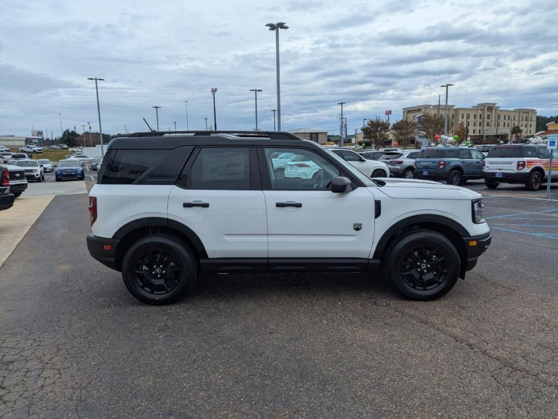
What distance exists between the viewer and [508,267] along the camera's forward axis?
20.0ft

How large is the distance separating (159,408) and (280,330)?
4.79 feet

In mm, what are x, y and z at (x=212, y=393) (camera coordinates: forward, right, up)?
(3064, -477, -1313)

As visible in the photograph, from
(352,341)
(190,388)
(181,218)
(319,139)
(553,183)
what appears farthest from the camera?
(319,139)

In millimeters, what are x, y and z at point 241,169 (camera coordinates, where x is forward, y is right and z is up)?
(4719, -411, 434)

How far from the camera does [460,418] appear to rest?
2.74 metres

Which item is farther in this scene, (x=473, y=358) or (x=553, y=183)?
(x=553, y=183)

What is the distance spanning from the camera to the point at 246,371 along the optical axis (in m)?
3.36

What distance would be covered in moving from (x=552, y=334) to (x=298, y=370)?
2.41 m

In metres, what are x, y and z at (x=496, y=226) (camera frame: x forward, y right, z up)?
(9.19, 4.66, -0.37)

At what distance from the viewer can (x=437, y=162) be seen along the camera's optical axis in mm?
18844

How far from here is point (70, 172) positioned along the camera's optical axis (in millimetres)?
27891

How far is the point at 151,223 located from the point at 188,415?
232 centimetres

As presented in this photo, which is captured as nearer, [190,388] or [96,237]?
[190,388]

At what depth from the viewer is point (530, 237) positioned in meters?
8.09

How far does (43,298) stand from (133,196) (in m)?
1.78

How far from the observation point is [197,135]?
502cm

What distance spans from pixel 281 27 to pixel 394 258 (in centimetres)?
2352

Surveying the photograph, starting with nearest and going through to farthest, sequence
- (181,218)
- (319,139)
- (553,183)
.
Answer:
(181,218), (553,183), (319,139)

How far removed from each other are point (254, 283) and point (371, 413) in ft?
9.42

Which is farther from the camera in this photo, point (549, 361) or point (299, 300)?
point (299, 300)

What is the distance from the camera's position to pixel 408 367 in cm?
337

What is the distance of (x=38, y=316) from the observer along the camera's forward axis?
14.9 ft
